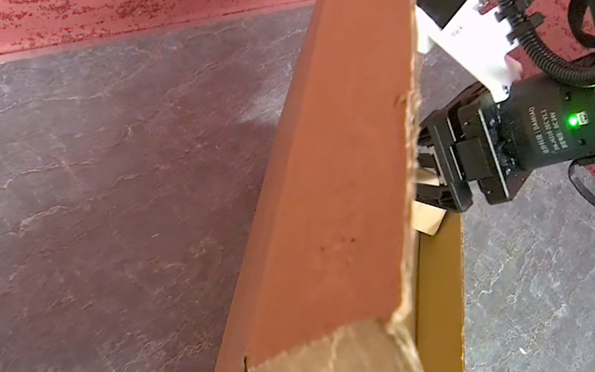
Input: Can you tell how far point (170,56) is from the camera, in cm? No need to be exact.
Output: 48 centimetres
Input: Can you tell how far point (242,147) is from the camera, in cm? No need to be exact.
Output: 44 centimetres
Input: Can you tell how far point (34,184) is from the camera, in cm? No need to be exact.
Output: 34 centimetres
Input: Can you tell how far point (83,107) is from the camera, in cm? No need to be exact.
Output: 40 centimetres
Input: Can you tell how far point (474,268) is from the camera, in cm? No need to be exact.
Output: 47 centimetres
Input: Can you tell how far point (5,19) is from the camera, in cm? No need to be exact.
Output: 40 centimetres
